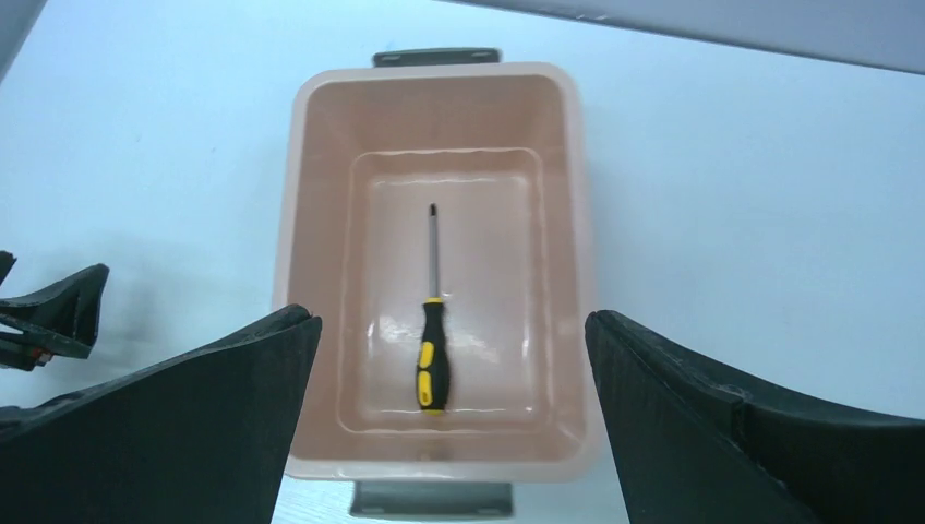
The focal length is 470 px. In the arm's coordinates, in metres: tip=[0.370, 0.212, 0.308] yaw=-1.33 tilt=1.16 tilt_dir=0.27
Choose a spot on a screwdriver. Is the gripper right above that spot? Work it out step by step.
Screwdriver: at (432, 359)
Going straight down, the gripper lands at: (475, 372)
Gap right in the image ≈ -0.038 m
Gap up in the image ≈ 0.010 m
Image right, in the arm's axes = (cos(yaw), sin(yaw)) = (cos(-1.33), sin(-1.33)) = (0.238, -0.971)
Image up, in the arm's axes = (-sin(yaw), cos(yaw)) = (0.971, 0.238)
Move = gap right × image right + gap up × image up = -0.038 × (0.238, -0.971) + 0.010 × (0.971, 0.238) = (0.001, 0.039) m
Target = tip + move = (0.370, 0.212) + (0.001, 0.039) = (0.371, 0.251) m
Length of the move = √(0.001² + 0.039²) = 0.039 m
Lined up (within 0.02 m)? 0.039 ≥ 0.02, so no
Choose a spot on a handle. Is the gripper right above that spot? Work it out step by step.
Handle: at (451, 55)
Going straight down, the gripper lands at: (475, 372)
Gap right in the image ≈ -0.015 m
Gap up in the image ≈ 0.236 m
Image right, in the arm's axes = (cos(yaw), sin(yaw)) = (cos(-1.33), sin(-1.33)) = (0.238, -0.971)
Image up, in the arm's axes = (-sin(yaw), cos(yaw)) = (0.971, 0.238)
Move = gap right × image right + gap up × image up = -0.015 × (0.238, -0.971) + 0.236 × (0.971, 0.238) = (0.226, 0.071) m
Target = tip + move = (0.370, 0.212) + (0.226, 0.071) = (0.596, 0.283) m
Length of the move = √(0.226² + 0.071²) = 0.237 m
Lined up (within 0.02 m)? 0.237 ≥ 0.02, so no
